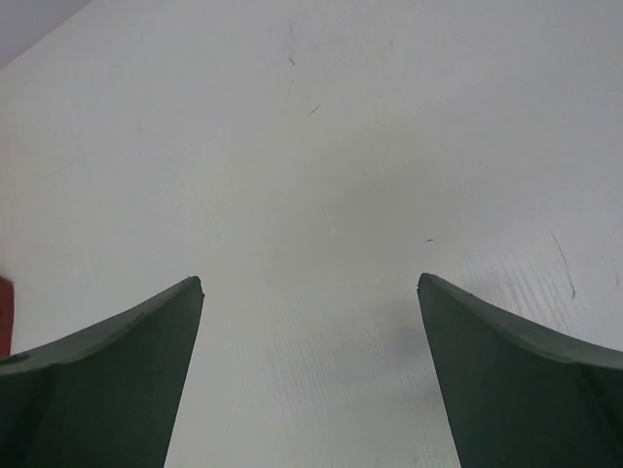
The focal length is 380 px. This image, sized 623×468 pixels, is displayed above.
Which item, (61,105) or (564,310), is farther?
(61,105)

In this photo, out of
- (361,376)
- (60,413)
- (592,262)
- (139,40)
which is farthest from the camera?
(139,40)

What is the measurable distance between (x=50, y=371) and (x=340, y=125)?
0.335 m

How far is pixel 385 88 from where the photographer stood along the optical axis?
1.160 ft

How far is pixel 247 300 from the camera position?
0.369m

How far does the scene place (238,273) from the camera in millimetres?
378

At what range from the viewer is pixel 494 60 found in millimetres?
320

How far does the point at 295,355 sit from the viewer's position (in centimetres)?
33.9

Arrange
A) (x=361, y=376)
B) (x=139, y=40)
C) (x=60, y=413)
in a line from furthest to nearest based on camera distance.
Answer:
(x=139, y=40)
(x=361, y=376)
(x=60, y=413)

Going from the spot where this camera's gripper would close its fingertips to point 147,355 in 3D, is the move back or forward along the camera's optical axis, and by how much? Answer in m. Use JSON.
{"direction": "back", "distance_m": 0.049}

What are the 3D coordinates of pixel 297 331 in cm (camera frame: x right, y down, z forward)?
(-1.4, 8.3, 34.3)

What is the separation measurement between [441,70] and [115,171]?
39.9cm

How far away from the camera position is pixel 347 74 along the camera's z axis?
1.230 feet

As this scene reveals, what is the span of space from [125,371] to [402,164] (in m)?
0.289

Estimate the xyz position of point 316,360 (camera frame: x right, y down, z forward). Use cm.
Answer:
(0.4, 10.5, 33.1)

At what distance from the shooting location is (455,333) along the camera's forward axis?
11.3cm

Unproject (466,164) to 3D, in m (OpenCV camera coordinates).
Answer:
(0.127, -0.062, 0.311)

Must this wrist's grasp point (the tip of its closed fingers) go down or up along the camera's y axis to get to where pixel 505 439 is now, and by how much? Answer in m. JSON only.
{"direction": "down", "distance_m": 0.027}

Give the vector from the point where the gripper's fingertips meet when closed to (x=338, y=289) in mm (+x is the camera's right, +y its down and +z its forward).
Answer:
(24, 26, 185)

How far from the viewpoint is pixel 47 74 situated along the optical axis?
1.945 feet

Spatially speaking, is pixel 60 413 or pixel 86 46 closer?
pixel 60 413

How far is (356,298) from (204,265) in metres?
0.167

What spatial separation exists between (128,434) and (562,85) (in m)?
0.358

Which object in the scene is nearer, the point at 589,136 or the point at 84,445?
the point at 84,445

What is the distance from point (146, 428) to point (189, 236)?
0.329 meters

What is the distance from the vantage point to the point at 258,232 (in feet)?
1.239

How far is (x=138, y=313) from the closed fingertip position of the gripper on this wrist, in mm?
65
